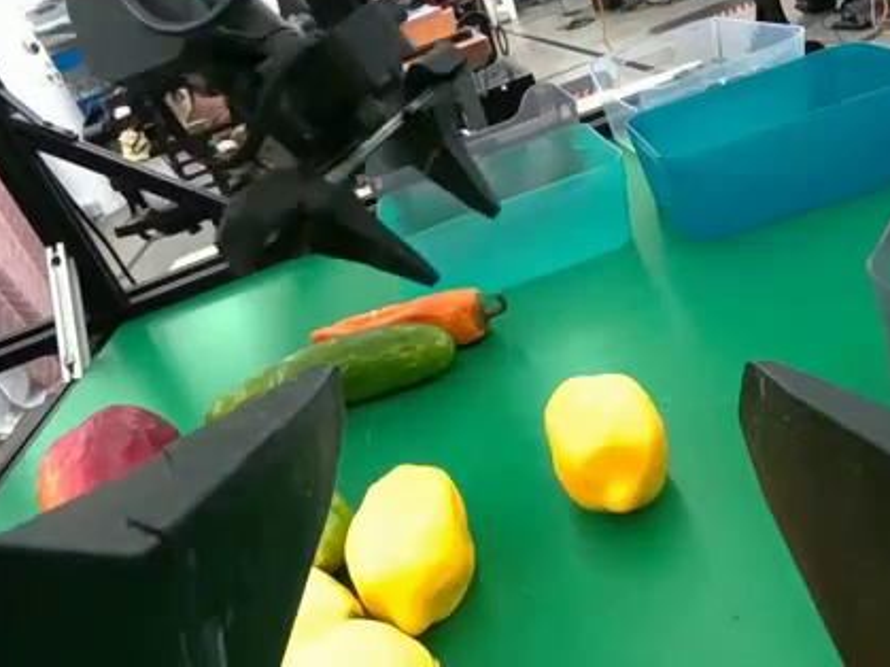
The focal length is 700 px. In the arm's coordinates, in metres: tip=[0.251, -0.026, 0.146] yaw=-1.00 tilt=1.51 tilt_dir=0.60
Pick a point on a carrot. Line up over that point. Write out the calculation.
Carrot: at (455, 309)
Spot straight below the gripper: below the picture
Error right in the picture: about -0.064 m
Error up in the picture: about 0.326 m
Picture right, in the arm's axes = (cos(yaw), sin(yaw)) = (cos(-1.00), sin(-1.00)) = (0.540, -0.841)
Picture up, in the arm's axes = (-sin(yaw), cos(yaw)) = (0.841, 0.540)
Move = error right * picture right + error up * picture up = -0.064 * (0.540, -0.841) + 0.326 * (0.841, 0.540) = (0.240, 0.230) m
Target = tip + move = (0.251, -0.026) + (0.240, 0.230) = (0.491, 0.204) m
Distance to move = sqrt(0.240^2 + 0.230^2) = 0.332 m
Lined up before moving (within 0.02 m)? 0.332 >= 0.02, so no
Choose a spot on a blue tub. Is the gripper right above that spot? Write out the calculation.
Blue tub: at (786, 143)
Spot straight below the gripper: below the picture
Error right in the picture: about 0.179 m
Error up in the picture: about 0.375 m
Picture right, in the arm's axes = (cos(yaw), sin(yaw)) = (cos(-1.00), sin(-1.00)) = (0.540, -0.841)
Picture up, in the arm's axes = (-sin(yaw), cos(yaw)) = (0.841, 0.540)
Move = error right * picture right + error up * picture up = 0.179 * (0.540, -0.841) + 0.375 * (0.841, 0.540) = (0.412, 0.052) m
Target = tip + move = (0.251, -0.026) + (0.412, 0.052) = (0.663, 0.026) m
Distance to move = sqrt(0.412^2 + 0.052^2) = 0.415 m
Lined up (within 0.02 m)? 0.415 >= 0.02, so no
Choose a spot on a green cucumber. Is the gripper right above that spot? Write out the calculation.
Green cucumber: at (389, 357)
Spot straight below the gripper: below the picture
Error right in the picture: about -0.108 m
Error up in the picture: about 0.291 m
Picture right, in the arm's axes = (cos(yaw), sin(yaw)) = (cos(-1.00), sin(-1.00)) = (0.540, -0.841)
Picture up, in the arm's axes = (-sin(yaw), cos(yaw)) = (0.841, 0.540)
Move = error right * picture right + error up * picture up = -0.108 * (0.540, -0.841) + 0.291 * (0.841, 0.540) = (0.186, 0.248) m
Target = tip + move = (0.251, -0.026) + (0.186, 0.248) = (0.437, 0.222) m
Distance to move = sqrt(0.186^2 + 0.248^2) = 0.310 m
Lined up (within 0.02 m)? 0.310 >= 0.02, so no
